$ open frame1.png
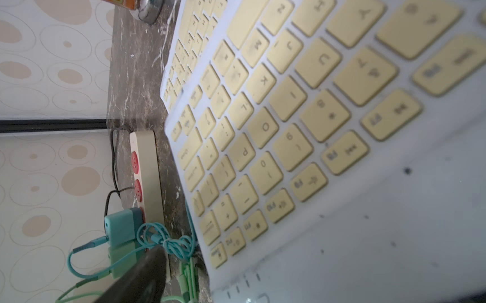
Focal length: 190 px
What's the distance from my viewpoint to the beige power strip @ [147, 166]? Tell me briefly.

Approximately 31.6 cm.

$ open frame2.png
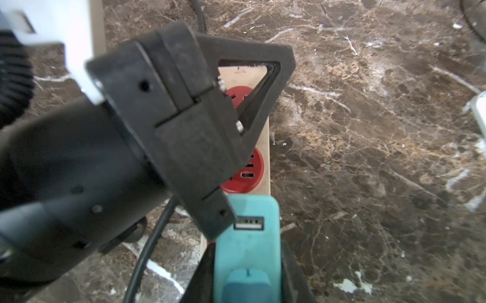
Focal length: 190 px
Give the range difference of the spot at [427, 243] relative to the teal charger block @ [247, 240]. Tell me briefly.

I'd say 5.7 cm.

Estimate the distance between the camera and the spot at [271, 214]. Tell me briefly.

7.8 cm.

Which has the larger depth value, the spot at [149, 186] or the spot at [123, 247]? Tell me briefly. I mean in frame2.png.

My answer is the spot at [123, 247].

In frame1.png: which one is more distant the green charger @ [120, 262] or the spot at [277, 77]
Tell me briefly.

The green charger @ [120, 262], by depth.

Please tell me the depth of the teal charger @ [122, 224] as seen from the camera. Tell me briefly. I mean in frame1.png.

29.0 cm or so.

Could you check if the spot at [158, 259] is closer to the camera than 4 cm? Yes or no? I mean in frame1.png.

No

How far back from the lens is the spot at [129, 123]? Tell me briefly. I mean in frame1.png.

Depth: 45.3 cm.

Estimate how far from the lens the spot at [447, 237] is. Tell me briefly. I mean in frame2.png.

13.1 cm.

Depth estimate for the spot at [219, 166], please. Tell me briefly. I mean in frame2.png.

6.3 cm.

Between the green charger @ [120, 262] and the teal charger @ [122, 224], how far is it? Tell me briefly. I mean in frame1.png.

Estimated: 5.0 cm.

